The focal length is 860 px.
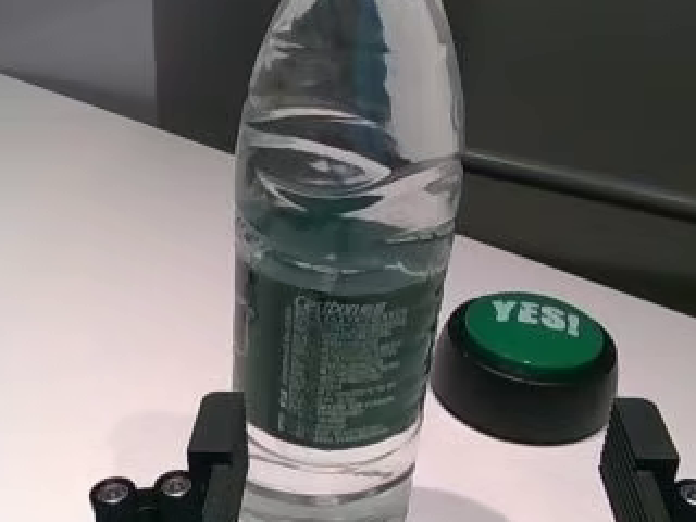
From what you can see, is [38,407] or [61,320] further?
[61,320]

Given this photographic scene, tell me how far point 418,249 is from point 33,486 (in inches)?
7.53

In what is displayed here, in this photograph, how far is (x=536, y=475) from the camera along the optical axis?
35.7 centimetres

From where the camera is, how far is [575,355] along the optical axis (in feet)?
1.239

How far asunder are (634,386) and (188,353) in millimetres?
221

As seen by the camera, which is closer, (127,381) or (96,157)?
(127,381)

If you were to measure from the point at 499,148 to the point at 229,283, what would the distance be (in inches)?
22.04

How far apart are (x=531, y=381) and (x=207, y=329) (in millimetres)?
167

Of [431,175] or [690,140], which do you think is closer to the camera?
[431,175]

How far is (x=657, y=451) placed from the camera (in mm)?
154

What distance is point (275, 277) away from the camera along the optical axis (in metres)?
0.240

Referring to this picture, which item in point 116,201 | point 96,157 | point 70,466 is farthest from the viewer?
point 96,157

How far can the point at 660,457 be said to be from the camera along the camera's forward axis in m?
0.152

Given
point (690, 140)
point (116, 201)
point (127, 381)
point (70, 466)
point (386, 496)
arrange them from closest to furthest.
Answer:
1. point (386, 496)
2. point (70, 466)
3. point (127, 381)
4. point (116, 201)
5. point (690, 140)

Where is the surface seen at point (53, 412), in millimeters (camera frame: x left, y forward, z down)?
(128, 372, 66)

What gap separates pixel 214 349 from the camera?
0.424m

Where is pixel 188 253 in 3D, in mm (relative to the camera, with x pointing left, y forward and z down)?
(94, 508, -4)

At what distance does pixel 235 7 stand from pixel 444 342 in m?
0.508

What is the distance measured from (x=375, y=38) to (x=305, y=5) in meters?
0.020

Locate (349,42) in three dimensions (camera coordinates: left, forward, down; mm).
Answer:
(0, 216, -54)

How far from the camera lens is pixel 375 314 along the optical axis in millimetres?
242

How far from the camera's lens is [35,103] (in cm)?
71.8

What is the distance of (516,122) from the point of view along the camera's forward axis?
3.107 feet
